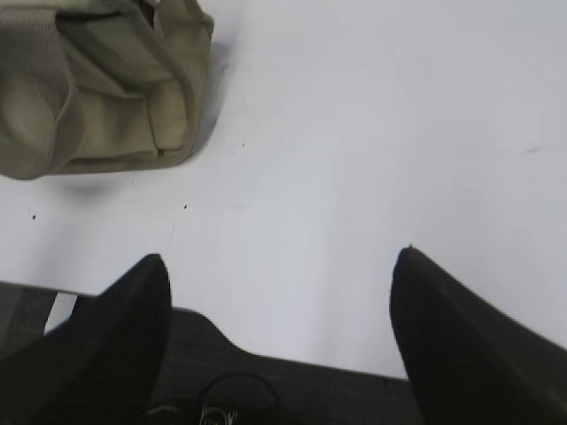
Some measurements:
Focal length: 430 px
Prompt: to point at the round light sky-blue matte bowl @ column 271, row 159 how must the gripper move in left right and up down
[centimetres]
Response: No round light sky-blue matte bowl in this image.

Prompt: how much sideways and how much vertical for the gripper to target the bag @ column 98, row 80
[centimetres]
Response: Left by 13.3 cm, up by 1.7 cm.

